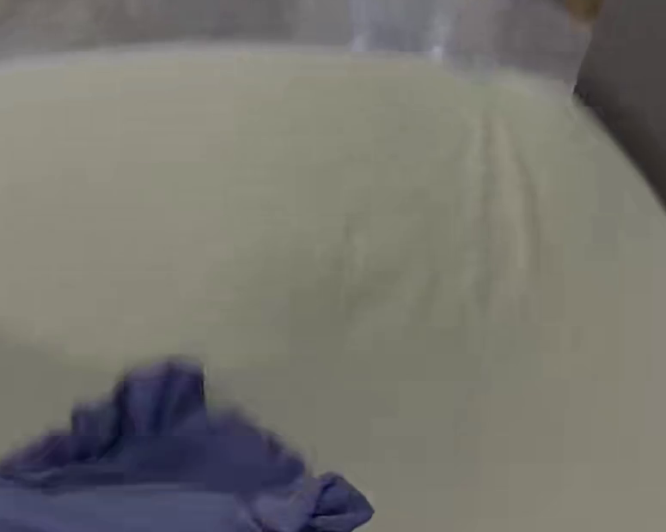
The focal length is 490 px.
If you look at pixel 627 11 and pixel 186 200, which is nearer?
pixel 186 200

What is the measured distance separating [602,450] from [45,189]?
1.960 ft

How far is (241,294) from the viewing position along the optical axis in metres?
0.402

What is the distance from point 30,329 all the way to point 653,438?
1.769 feet

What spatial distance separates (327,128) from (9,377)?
1.486ft

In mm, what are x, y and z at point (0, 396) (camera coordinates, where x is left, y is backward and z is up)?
(253, -305, -94)

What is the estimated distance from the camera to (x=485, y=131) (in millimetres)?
646

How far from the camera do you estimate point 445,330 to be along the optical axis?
402 mm

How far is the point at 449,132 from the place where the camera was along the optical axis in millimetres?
631

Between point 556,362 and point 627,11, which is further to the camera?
point 627,11

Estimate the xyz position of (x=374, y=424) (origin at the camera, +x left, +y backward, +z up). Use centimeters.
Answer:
(-3.1, -33.5, -11.2)

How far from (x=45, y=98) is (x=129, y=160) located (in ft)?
0.826

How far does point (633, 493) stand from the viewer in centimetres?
31.3

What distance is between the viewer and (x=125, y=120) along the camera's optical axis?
57.8 centimetres

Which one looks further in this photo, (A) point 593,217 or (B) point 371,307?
(A) point 593,217

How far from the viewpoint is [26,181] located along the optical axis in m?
0.481

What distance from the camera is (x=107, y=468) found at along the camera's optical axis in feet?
0.818

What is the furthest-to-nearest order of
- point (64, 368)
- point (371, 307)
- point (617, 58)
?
point (617, 58)
point (371, 307)
point (64, 368)

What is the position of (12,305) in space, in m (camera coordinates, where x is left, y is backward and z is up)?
(0.279, -0.365, -0.028)

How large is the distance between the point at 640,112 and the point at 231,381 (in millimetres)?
712

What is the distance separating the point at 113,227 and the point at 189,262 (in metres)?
0.094

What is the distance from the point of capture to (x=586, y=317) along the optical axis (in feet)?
1.419

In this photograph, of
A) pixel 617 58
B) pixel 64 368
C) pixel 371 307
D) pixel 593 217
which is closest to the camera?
pixel 64 368
